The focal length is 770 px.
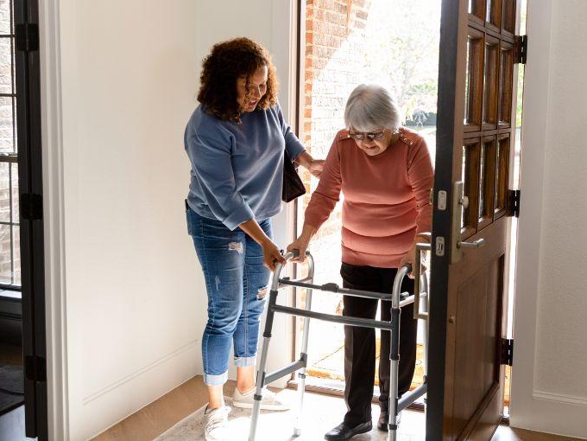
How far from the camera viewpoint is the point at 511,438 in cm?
331

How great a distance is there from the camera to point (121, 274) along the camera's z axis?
337 centimetres

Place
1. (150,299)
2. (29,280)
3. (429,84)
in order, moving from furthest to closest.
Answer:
(429,84) > (150,299) > (29,280)

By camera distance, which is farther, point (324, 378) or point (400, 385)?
point (324, 378)

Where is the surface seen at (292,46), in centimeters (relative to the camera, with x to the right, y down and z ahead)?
(-1, -83, 367)

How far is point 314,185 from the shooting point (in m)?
4.39

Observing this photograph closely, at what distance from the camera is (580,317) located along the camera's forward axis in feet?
10.8

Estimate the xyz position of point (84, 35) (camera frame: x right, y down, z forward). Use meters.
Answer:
(-0.83, -0.73, 3.01)

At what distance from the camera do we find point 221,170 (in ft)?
9.70

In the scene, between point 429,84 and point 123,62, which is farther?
point 429,84

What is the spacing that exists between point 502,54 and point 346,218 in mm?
876

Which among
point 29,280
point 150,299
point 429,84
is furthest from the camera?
point 429,84

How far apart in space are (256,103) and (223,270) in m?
0.69

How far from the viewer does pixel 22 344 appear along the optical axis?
3.05 meters

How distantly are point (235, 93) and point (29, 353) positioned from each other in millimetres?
1323

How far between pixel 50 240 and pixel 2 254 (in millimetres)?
190

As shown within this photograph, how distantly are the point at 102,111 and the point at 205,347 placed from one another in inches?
42.4

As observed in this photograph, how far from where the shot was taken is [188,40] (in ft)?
12.4

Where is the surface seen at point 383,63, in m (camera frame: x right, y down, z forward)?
(0.56, -0.97, 4.77)

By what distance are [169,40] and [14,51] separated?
0.91m

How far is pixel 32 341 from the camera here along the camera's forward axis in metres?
3.05

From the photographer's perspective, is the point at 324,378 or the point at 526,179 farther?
the point at 324,378

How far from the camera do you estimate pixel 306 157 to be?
334 centimetres
